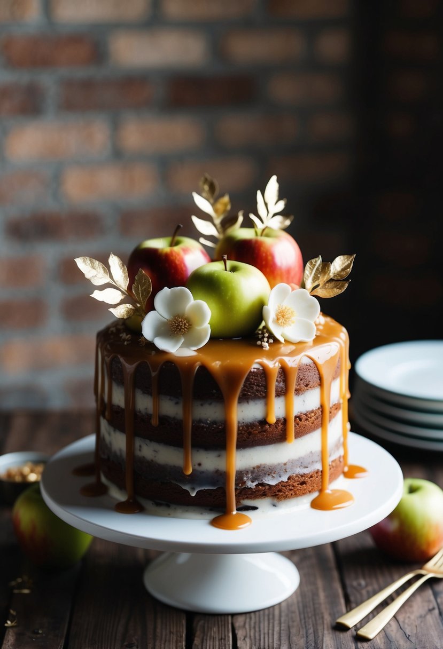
- Can the hand, opened 30cm, get around the cake? Return a boolean.
- True
- I'm curious how long the red apple @ (265,253) is. Use centimetres.
- 7.2cm.
- How far away from the viewer does the cake sit, in centimetres?
- 93.0cm.
- how far away is the red apple @ (265,253) from the cake @ (224,399)
Use centimetres.
- 13.8cm.
